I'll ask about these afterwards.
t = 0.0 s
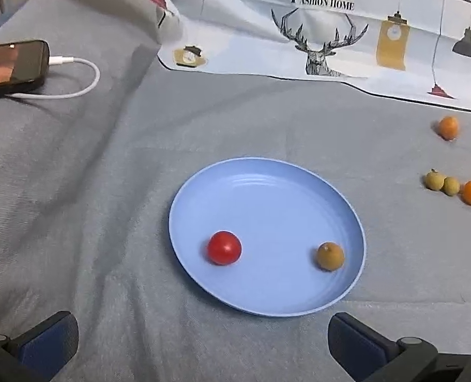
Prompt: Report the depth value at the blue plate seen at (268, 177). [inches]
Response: About 17.4 inches

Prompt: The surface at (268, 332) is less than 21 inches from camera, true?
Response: Yes

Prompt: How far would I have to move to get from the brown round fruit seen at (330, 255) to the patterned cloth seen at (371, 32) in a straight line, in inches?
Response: About 20.6 inches

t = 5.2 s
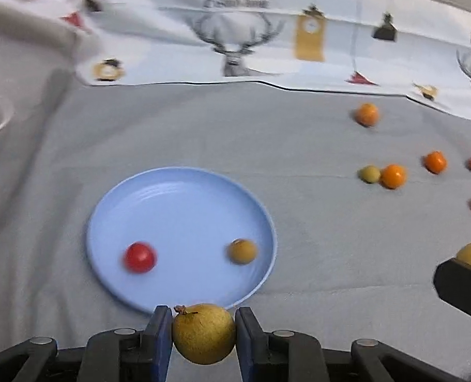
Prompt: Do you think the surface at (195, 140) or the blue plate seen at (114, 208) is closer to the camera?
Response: The blue plate seen at (114, 208)

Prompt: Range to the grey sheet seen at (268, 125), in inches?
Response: About 23.4 inches

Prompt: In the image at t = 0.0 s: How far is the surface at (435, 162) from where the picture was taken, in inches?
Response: About 20.9 inches

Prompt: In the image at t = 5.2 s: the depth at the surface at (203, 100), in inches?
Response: About 24.1 inches

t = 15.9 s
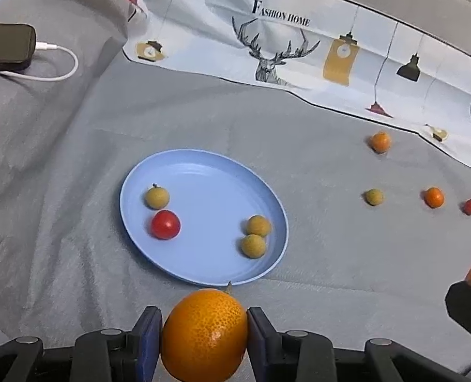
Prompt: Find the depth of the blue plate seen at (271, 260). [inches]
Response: About 16.8 inches

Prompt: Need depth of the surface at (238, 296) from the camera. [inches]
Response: About 15.6 inches

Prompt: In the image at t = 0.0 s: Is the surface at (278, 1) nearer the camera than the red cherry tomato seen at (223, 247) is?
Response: No

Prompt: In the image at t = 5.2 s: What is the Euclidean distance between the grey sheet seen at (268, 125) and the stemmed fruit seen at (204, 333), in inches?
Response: About 19.7 inches

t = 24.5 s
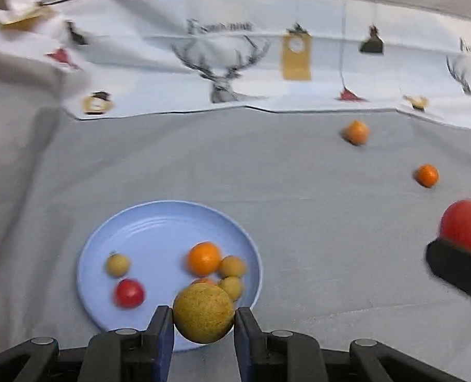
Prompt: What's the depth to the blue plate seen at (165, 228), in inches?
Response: About 18.0 inches

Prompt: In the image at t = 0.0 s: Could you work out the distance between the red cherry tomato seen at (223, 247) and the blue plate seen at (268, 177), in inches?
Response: About 4.9 inches

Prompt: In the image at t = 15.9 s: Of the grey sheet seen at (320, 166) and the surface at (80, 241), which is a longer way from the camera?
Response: The grey sheet seen at (320, 166)

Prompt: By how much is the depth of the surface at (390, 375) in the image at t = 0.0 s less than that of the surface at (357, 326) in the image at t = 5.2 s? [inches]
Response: 11.6 inches

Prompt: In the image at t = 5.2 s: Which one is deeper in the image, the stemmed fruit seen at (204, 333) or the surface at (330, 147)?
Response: The surface at (330, 147)

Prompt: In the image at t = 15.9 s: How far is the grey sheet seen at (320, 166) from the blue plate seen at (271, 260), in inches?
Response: About 9.2 inches

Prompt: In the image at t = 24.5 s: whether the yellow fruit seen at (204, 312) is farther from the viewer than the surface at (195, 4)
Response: No

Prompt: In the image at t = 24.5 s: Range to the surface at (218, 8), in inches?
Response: About 26.4 inches

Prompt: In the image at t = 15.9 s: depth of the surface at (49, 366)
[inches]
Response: About 3.2 inches

